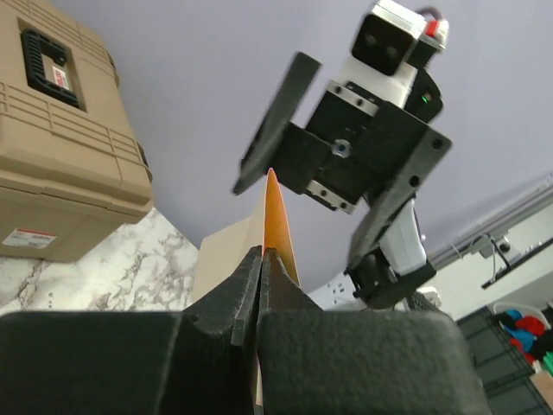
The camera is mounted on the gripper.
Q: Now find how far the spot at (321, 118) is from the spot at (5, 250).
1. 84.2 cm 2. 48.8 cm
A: 2
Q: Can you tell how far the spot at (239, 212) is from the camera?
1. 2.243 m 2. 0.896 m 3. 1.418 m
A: 2
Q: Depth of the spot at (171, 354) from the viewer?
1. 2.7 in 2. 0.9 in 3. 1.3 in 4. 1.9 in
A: 3
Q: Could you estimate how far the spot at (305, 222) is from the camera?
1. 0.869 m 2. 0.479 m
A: 1
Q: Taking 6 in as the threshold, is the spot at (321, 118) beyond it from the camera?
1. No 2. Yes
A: 2
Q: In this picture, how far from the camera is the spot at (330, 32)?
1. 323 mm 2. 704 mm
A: 2
